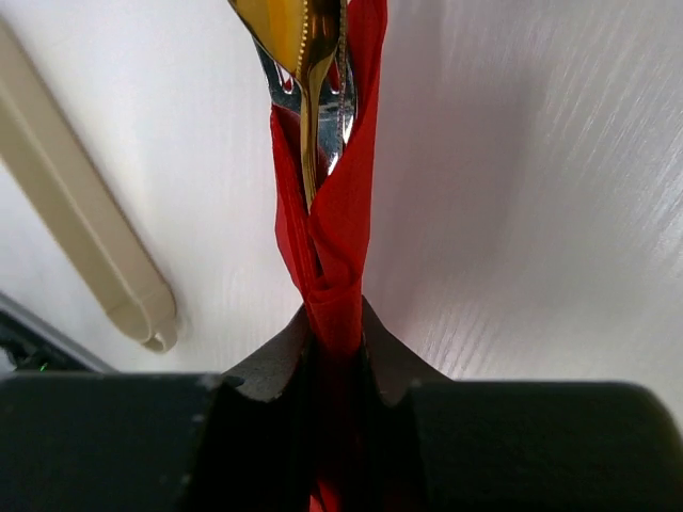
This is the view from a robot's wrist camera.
How far away from the viewer does the point at (264, 142) sit (centimetres)?
Answer:
16.4
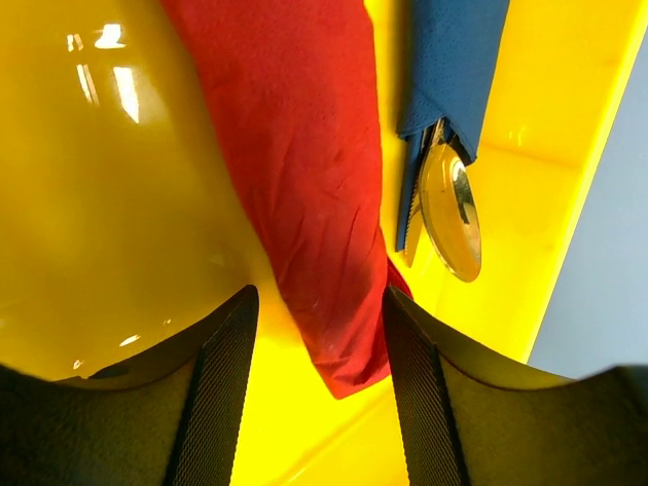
How far away from the viewer does the point at (115, 185) sit (centimetres)?
Answer:
10.4
